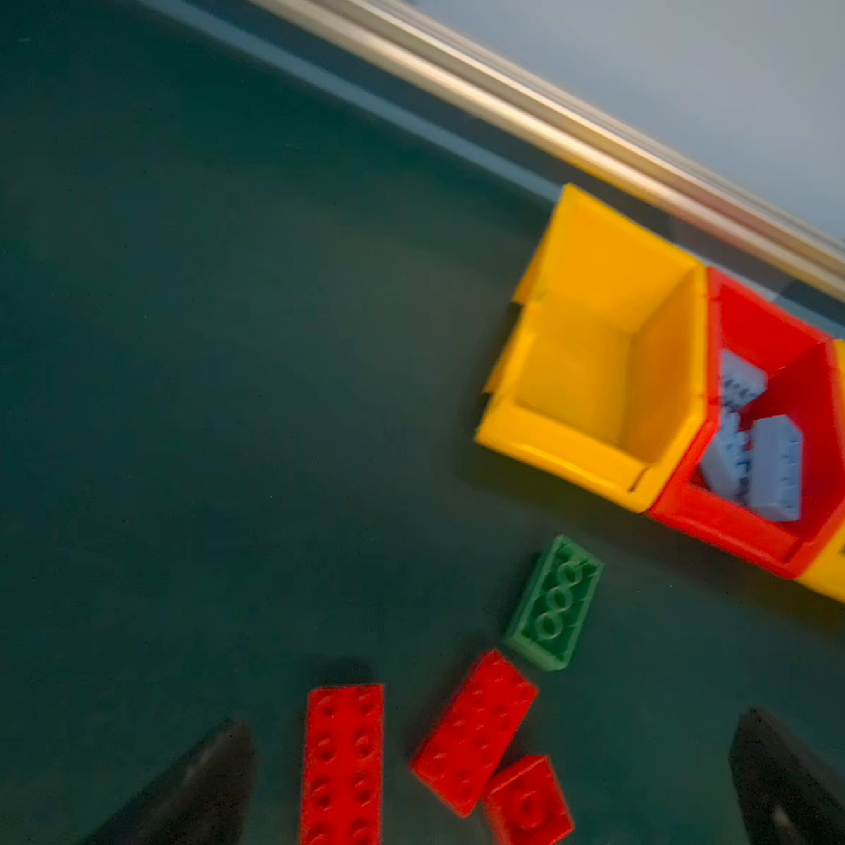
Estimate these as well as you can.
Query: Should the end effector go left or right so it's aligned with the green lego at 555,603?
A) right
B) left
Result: A
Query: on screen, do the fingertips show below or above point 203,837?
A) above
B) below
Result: A
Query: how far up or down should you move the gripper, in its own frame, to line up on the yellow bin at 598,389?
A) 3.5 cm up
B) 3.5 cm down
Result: B
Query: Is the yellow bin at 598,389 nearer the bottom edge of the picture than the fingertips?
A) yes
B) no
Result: B
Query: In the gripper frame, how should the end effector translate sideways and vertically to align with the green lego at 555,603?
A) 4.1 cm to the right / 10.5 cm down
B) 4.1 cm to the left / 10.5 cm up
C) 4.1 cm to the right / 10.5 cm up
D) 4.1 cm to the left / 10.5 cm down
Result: A
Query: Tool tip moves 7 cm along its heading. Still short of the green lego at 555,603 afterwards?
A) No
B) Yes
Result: B
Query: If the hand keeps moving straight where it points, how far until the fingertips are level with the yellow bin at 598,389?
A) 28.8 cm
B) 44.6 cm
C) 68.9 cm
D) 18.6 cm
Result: A
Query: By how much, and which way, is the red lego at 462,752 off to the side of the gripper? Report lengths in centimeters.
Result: 1.0 cm to the left
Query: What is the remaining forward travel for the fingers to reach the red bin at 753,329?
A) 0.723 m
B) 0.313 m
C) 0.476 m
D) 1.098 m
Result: B
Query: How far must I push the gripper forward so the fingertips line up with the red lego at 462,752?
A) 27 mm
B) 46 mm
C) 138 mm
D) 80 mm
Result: D
